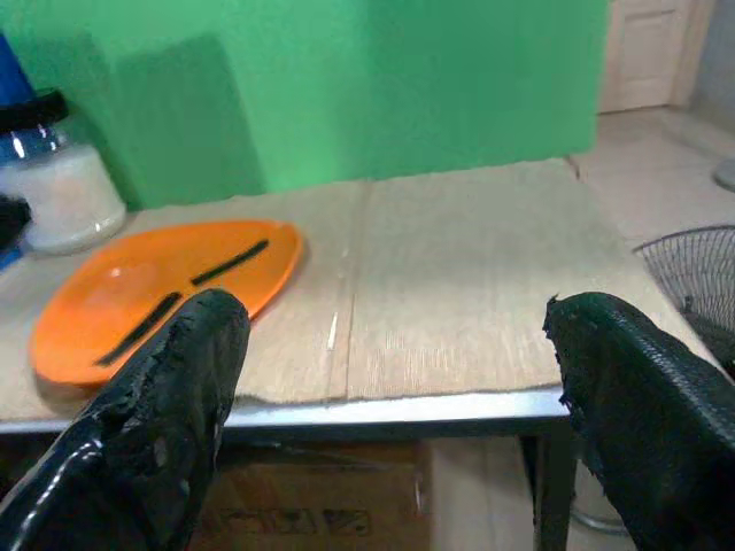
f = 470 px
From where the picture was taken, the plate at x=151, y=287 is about 43.7 cm away.
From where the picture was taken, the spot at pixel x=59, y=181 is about 51.8 cm away.
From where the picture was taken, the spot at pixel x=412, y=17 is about 47.3 cm away.
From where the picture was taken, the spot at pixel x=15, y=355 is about 39.1 cm away.
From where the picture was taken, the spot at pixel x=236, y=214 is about 56.4 cm away.
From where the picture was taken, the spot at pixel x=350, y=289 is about 38.5 cm away.
